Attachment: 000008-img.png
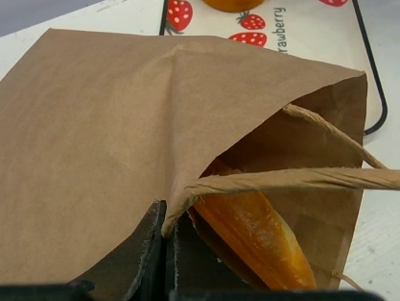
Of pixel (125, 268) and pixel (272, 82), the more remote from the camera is pixel (272, 82).
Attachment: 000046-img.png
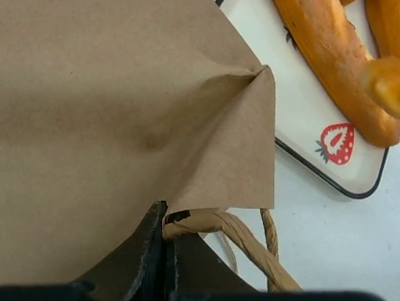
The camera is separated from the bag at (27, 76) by 8.4 inches.
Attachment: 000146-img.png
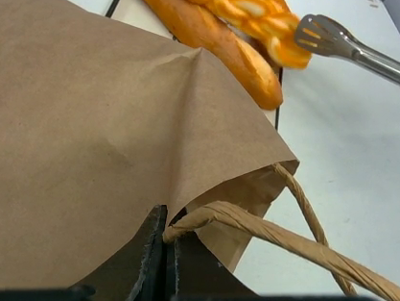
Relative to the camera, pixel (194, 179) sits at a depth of 5.1 inches.
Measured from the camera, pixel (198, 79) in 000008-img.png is 6.9 inches away.
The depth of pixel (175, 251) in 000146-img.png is 3.7 inches.
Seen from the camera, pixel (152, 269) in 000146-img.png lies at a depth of 3.3 inches.
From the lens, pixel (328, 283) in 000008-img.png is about 12.5 inches away.
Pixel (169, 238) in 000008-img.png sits 4.1 inches from the camera.
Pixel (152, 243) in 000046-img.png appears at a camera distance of 3.9 inches.
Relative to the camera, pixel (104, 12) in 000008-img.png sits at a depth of 21.9 inches.
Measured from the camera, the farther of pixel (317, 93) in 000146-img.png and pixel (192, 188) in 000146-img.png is pixel (317, 93) in 000146-img.png.
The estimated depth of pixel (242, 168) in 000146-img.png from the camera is 5.4 inches.
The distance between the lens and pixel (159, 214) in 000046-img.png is 5.0 inches.
